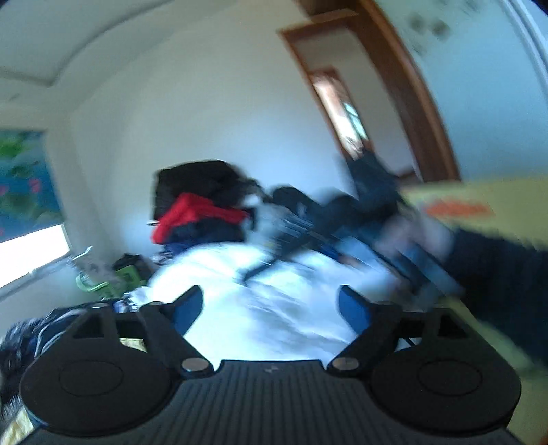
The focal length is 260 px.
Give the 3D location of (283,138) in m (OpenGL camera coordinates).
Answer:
(0.111, 0.779, -2.120)

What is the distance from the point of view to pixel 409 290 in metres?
0.202

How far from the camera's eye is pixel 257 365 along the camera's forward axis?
60mm

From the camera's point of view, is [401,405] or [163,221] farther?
[163,221]

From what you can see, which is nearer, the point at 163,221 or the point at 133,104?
the point at 163,221

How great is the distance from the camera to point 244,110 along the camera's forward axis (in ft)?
6.874

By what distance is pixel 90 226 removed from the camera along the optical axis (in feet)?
7.590

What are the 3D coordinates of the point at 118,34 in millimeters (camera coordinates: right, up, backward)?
(-1511, 1927, -1643)

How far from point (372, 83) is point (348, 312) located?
10.561 feet

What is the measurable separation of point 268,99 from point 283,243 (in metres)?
2.171

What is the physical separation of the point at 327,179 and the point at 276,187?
0.453 m

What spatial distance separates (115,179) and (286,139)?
5.988 ft

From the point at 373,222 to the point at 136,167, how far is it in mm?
2606

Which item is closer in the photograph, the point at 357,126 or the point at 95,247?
the point at 95,247

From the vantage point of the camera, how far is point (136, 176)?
2.318m

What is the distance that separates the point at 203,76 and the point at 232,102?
16.84 inches

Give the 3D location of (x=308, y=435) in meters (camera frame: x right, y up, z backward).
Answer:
(0.007, -0.040, -0.037)

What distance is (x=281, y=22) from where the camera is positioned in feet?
6.199

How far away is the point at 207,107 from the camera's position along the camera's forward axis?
2116 millimetres

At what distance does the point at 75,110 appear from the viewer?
7.308 ft

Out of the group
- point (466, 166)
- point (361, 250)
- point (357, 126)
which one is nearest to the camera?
point (361, 250)

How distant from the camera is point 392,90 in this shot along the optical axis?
2.170 m

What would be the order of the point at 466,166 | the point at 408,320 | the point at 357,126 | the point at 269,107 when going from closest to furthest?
the point at 408,320 → the point at 466,166 → the point at 269,107 → the point at 357,126
